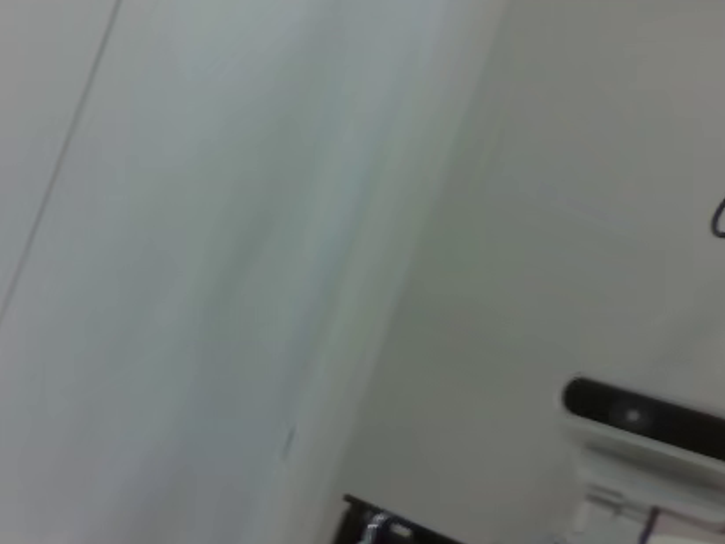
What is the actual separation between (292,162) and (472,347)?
30.52 inches

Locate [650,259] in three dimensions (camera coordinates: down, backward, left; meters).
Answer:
(-0.019, -1.761, -0.458)

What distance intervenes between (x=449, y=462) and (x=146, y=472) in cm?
84.7

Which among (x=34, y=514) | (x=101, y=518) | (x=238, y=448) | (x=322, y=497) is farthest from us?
(x=322, y=497)

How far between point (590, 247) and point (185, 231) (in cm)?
101.5

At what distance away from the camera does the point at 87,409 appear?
2.746 feet

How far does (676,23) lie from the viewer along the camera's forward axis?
1789mm

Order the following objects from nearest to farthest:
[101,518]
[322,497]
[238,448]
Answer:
1. [101,518]
2. [238,448]
3. [322,497]

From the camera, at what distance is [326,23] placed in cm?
104.5

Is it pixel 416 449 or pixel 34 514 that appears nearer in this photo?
pixel 34 514

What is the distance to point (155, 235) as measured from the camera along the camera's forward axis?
85.0 cm

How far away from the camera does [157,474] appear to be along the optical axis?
40.24 inches

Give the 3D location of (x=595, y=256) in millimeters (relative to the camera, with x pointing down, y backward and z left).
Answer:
(-25, -1773, -376)

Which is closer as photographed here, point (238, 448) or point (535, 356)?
point (238, 448)

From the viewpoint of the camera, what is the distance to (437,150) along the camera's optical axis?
166.9cm

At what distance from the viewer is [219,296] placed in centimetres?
101.8

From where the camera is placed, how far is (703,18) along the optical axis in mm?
1784

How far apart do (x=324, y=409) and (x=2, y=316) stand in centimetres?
89.6

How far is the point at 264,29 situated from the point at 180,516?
0.521 metres

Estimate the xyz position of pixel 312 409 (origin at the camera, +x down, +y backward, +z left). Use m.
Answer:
(0.191, -1.480, 0.069)

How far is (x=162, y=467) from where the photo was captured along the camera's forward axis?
1032mm

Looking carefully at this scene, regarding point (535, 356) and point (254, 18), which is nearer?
point (254, 18)

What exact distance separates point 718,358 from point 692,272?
14.1 centimetres
